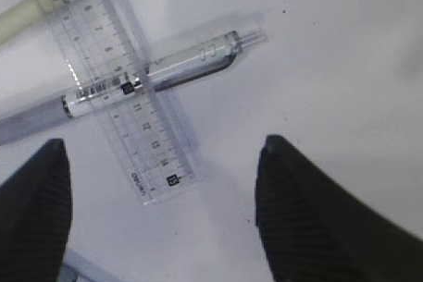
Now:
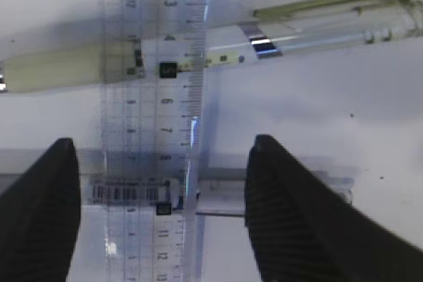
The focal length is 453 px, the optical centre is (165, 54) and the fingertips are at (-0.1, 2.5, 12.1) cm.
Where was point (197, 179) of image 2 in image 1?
[139, 57]
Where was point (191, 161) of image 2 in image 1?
[126, 45]
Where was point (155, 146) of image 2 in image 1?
[98, 43]
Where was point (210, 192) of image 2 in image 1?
[156, 66]
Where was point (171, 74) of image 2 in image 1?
out of view
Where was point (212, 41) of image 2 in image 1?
out of view
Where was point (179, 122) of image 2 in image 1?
[103, 19]
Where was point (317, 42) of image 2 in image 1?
out of view
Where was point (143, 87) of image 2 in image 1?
[68, 4]
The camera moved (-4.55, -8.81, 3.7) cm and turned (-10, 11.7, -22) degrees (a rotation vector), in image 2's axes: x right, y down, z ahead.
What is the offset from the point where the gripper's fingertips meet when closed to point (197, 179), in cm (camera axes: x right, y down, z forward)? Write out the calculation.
Same point in image 1: (139, 57)
Lens distortion: small
With the camera's turn undone = (139, 57) rotated by (10, -11.7, 22) degrees = (61, -51)
Disparity in y = -51 - 179 = -230 px
Pixels from centre = -51 - 54 = -105 px
Depth = (focal length * move down - pixels from centre * move ahead) / disparity = (453 * (-8.81) - (-105) * 3.7) / (-230) = (-3990.93 - (-388.5)) / (-230) = -3602.43 / (-230) = 15.7 cm
Right of the camera = (x - centre x) * depth / focal length = (197 - 165) * 15.7 / 453 = 1.1 cm
Down from the camera = (y - centre y) * depth / focal length = (179 - 54) * 15.7 / 453 = 4.3 cm
Offset = (right, down, depth) - fingertips = (1.1, 4.3, 15.7) - (-0.1, 2.5, 12.1) = (1.2, 1.8, 3.6) cm
If I closed now, would that point be between the fingertips? no
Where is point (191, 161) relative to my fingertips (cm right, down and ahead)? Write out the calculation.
Same point in image 1: (126, 45)
Lens distortion: small
With the camera's turn undone = (126, 45) rotated by (10, -11.7, 22) degrees = (52, -69)
Disparity in y = -69 - 161 = -230 px
Pixels from centre = -69 - 54 = -123 px
Depth = (focal length * move down - pixels from centre * move ahead) / disparity = (453 * (-8.81) - (-123) * 3.7) / (-230) = (-3990.93 - (-455.1)) / (-230) = -3535.83 / (-230) = 15.4 cm
Right of the camera = (x - centre x) * depth / focal length = (191 - 165) * 15.4 / 453 = 0.9 cm
Down from the camera = (y - centre y) * depth / focal length = (161 - 54) * 15.4 / 453 = 3.6 cm
Offset = (right, down, depth) - fingertips = (0.9, 3.6, 15.4) - (-0.1, 2.5, 12.1) = (1.0, 1.1, 3.3) cm
If I closed now, would that point be between the fingertips? no
